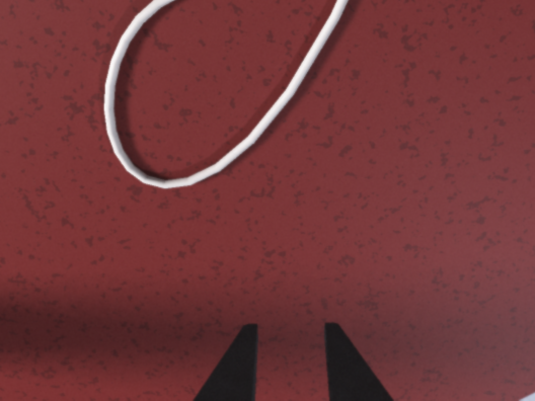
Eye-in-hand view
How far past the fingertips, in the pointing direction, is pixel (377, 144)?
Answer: Roughly 175mm.
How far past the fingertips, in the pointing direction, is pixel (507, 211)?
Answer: Roughly 178mm.
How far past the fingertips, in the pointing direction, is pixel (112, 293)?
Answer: Roughly 175mm.
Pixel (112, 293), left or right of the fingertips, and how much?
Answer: Left: 99mm.
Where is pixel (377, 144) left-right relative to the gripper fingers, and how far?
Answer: Right: 45mm.
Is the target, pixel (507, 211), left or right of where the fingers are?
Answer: Right.
